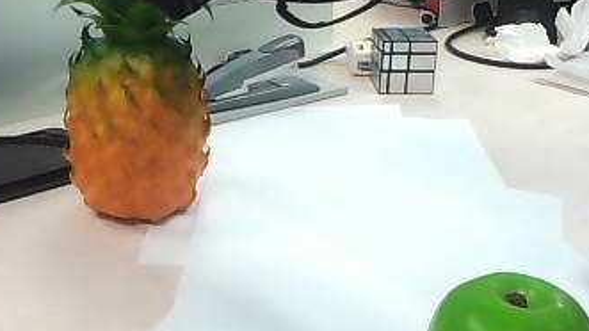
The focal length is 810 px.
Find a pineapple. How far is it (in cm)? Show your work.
Pixel: (136, 93)
Endpoints: (76, 56), (190, 50)
Apparent size = sqrt((190 - 76)^2 + (56 - 50)^2) = 114 px
Actual size ≈ 7.7 cm
Depth = focal length * actual size / apparent size = 810 * 7.7 / 114 = 54.7 cm
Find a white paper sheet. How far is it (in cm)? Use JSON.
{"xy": [337, 226], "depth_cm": 55.6}
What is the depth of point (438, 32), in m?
1.08
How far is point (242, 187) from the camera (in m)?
0.61
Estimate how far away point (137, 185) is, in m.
0.53
